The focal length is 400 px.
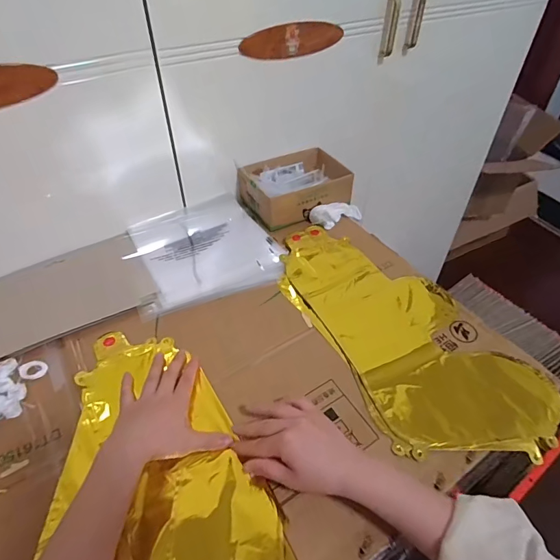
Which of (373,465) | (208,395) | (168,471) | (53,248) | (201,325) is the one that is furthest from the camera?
(53,248)

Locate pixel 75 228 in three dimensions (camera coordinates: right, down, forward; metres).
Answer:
(-0.332, -0.084, 0.649)

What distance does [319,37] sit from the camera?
0.66m

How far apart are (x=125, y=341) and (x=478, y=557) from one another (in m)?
0.46

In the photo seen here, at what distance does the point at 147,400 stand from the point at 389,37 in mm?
734

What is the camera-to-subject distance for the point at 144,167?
0.67 meters

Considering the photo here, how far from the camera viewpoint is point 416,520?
1.180 feet

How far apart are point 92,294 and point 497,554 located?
1.988 ft

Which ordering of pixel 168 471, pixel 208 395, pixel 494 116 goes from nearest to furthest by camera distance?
pixel 168 471 < pixel 208 395 < pixel 494 116

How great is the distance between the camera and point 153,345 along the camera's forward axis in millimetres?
546

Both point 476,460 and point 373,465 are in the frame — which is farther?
point 476,460

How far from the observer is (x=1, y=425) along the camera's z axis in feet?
1.53

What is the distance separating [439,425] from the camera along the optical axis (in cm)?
47.0

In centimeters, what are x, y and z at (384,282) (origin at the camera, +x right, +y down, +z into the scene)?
(16.3, 0.4, 61.9)

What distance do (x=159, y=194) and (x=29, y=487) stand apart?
0.46 meters

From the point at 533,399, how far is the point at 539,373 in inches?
1.74

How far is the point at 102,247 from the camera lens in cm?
67.6

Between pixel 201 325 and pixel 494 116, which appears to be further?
pixel 494 116

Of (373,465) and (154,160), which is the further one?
(154,160)

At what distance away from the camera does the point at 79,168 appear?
2.031ft

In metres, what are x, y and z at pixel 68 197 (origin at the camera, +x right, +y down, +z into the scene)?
(-0.334, -0.130, 0.628)

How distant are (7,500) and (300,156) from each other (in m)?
0.69

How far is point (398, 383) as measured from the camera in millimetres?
506
